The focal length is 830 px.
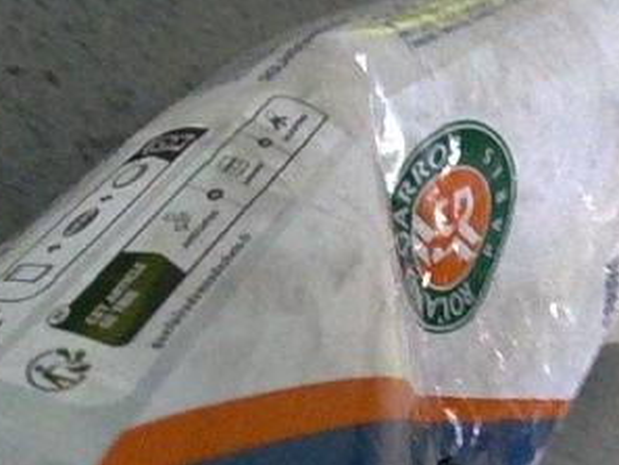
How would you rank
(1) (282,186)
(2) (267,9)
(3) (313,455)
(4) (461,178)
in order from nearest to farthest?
(3) (313,455)
(1) (282,186)
(4) (461,178)
(2) (267,9)

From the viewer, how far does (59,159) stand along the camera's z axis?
0.445 ft

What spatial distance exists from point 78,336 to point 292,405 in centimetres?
2.0

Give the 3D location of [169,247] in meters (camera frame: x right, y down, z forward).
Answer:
(-0.014, 0.002, 0.084)

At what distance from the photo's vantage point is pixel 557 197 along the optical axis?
0.143 metres

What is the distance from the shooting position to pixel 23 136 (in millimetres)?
131

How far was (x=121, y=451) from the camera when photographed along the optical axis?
65 mm

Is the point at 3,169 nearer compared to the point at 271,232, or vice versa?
the point at 271,232

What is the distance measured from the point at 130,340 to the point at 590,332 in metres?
0.100

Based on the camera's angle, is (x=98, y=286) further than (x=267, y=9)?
No

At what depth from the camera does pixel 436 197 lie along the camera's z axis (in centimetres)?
12.1

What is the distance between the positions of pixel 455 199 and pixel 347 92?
2.3cm

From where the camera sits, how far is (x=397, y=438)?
8.1cm

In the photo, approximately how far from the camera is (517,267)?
0.439 ft

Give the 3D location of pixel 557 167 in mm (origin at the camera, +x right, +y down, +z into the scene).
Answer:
(42, -11, 143)

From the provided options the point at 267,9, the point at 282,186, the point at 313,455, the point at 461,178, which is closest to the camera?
the point at 313,455

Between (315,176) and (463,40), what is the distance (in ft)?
0.164

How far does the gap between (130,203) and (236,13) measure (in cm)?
9.6

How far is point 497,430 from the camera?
125 millimetres

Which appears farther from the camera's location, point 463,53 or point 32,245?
point 463,53

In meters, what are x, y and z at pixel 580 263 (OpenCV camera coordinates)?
(0.048, 0.006, 0.147)

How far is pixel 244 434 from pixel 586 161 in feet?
0.334

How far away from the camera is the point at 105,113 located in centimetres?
14.5
